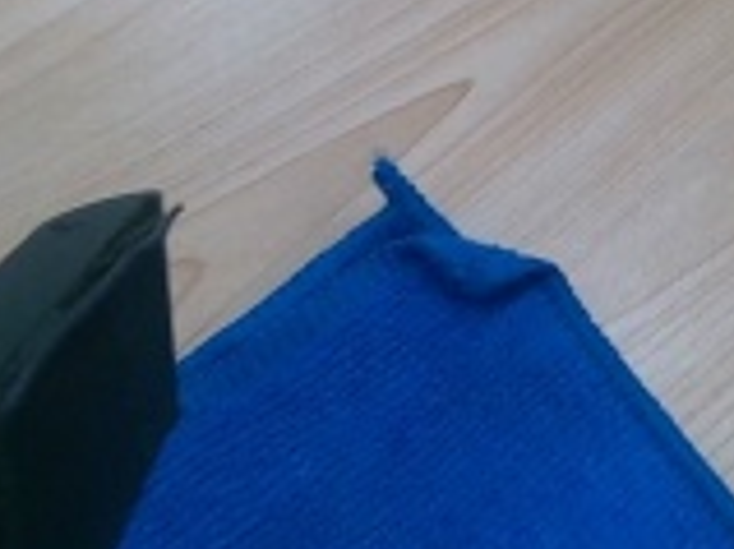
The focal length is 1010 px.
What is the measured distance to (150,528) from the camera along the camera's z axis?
162mm

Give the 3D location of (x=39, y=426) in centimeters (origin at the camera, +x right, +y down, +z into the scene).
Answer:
(-2.3, 1.1, 7.2)

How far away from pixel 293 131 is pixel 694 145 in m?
0.087

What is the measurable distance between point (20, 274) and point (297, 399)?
0.095m

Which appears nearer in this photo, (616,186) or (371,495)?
(371,495)

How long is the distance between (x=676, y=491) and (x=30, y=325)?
130mm

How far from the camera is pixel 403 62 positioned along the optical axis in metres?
0.219

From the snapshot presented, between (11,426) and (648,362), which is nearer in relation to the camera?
(11,426)

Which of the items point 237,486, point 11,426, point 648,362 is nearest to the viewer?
point 11,426

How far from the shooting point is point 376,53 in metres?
0.220

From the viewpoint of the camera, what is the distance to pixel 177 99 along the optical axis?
0.209m

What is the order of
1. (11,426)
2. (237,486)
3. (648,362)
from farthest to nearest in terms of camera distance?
(648,362), (237,486), (11,426)

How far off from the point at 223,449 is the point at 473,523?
0.043 m

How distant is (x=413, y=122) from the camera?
21.1 centimetres

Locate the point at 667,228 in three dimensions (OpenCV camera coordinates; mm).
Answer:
(62, -10, 203)

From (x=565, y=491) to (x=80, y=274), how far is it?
112 millimetres

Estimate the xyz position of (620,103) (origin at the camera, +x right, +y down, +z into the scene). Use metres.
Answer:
(0.057, -0.038, 0.218)

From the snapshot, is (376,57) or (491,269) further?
(376,57)

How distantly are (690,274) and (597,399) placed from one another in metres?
0.037

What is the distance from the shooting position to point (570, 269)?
0.642ft

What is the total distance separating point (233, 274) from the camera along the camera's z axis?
0.190m

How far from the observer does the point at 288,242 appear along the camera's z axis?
0.636 ft

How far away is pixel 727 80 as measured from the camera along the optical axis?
22.5cm
